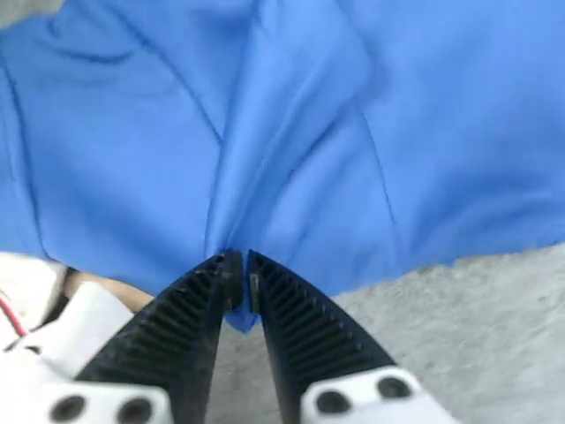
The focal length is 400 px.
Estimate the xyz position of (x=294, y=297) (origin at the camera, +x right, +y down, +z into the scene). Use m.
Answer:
(0.005, 0.025, 0.110)

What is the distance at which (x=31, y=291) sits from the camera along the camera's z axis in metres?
0.164

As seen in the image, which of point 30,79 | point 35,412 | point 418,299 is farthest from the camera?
point 418,299

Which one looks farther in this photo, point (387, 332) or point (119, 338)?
point (387, 332)

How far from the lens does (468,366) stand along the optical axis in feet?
0.691

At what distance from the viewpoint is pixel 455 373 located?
0.695 ft

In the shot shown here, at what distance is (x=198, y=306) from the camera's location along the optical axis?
0.105 meters

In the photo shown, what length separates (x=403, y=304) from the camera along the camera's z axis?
194 mm

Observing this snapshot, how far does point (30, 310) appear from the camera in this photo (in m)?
0.165

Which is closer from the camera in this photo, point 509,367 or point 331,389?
point 331,389

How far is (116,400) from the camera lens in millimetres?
72

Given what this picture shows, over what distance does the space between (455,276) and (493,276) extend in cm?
1.9

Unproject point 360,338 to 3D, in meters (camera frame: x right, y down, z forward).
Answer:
(0.019, 0.030, 0.093)

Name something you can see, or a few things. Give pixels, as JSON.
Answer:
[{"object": "blue shirt", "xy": [352, 132]}]

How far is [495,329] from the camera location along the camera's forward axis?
204 millimetres

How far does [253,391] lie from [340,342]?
134 millimetres

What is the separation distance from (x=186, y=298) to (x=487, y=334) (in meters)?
0.168

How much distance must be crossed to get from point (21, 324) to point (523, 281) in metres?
0.227
